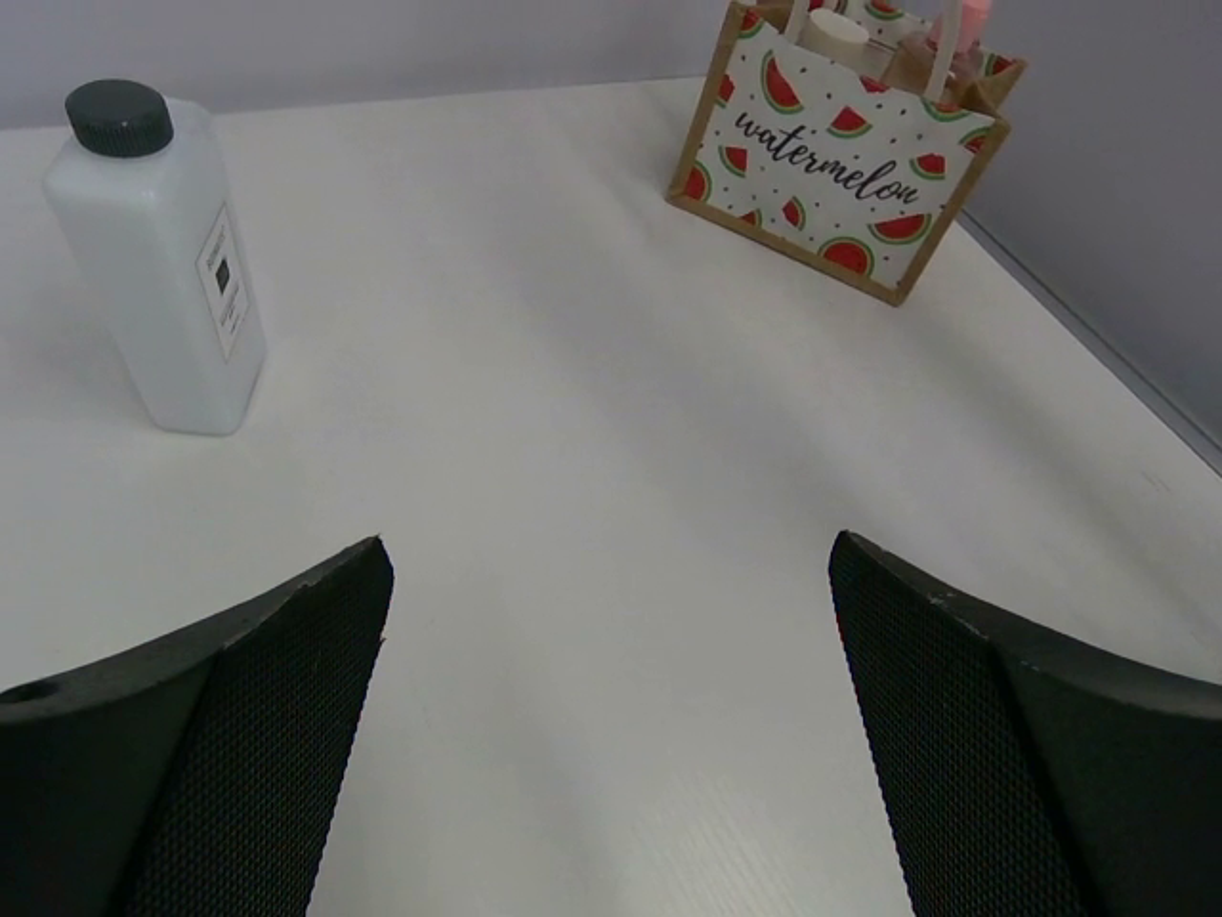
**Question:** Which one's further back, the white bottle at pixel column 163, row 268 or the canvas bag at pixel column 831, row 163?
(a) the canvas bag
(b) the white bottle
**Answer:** (a)

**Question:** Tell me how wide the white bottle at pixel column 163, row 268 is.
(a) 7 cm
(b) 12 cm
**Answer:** (a)

